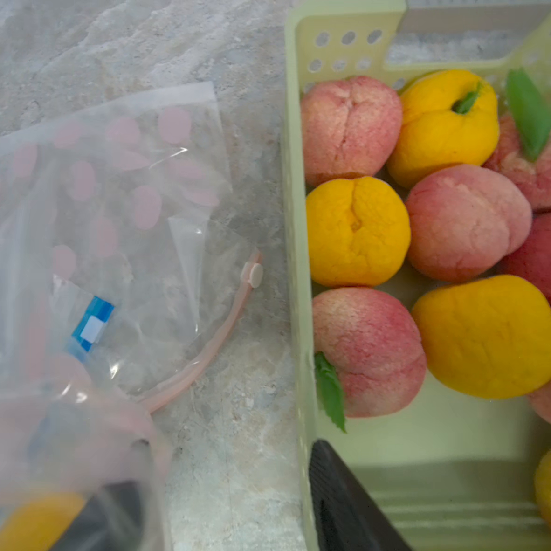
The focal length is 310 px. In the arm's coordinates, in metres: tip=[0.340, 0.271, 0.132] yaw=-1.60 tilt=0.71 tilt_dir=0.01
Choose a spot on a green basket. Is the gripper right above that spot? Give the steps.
Green basket: at (442, 461)
Going straight down, the gripper lands at: (240, 407)
Gap right in the image ≈ 0.131 m
Gap up in the image ≈ -0.029 m
Image right, in the arm's axes = (cos(yaw), sin(yaw)) = (cos(-1.60), sin(-1.60)) = (-0.029, -1.000)
Image up, in the arm's axes = (-sin(yaw), cos(yaw)) = (1.000, -0.029)
Move = gap right * image right + gap up * image up = 0.131 * (-0.029, -1.000) + (-0.029) * (1.000, -0.029) = (-0.033, -0.130) m
Goal = tip + move = (0.340, 0.271) + (-0.033, -0.130) = (0.307, 0.141) m
Distance to move = sqrt((-0.033)^2 + (-0.130)^2) = 0.134 m
Lined up (within 0.02 m)? 0.134 >= 0.02, so no
